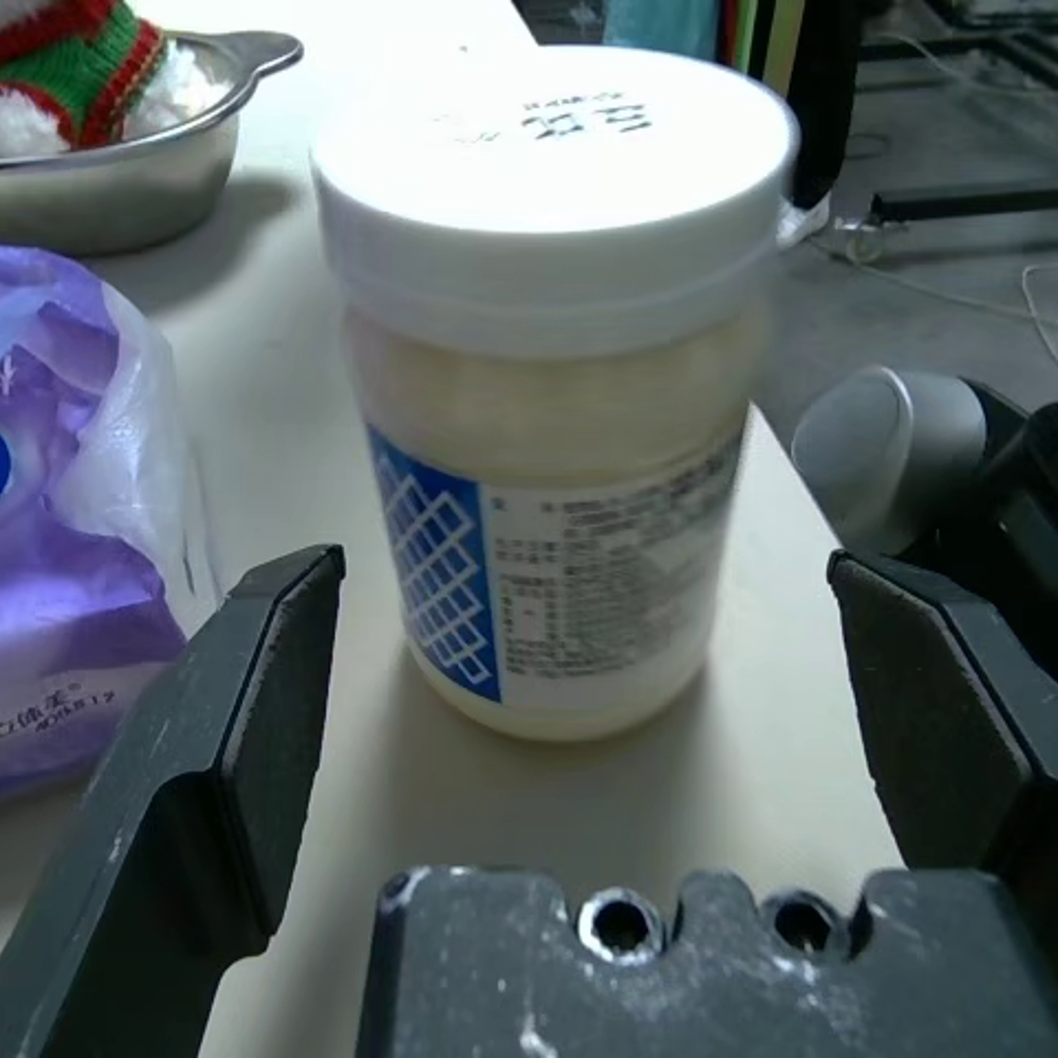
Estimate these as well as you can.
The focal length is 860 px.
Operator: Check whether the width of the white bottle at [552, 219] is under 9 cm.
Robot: Yep
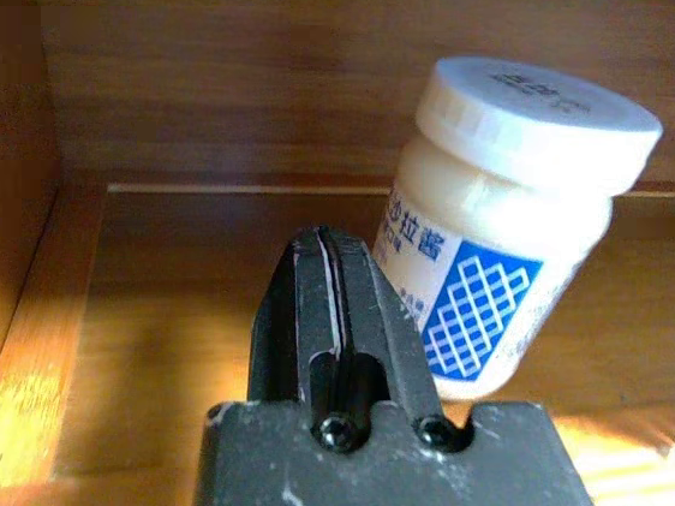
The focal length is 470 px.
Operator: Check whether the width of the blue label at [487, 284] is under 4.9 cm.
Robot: Yep
